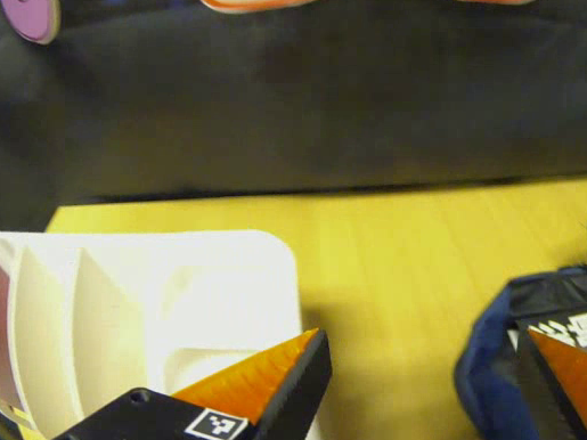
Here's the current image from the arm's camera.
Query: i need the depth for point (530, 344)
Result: approx. 0.112 m
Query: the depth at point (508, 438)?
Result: approx. 0.276 m
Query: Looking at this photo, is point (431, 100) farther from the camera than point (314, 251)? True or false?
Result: false
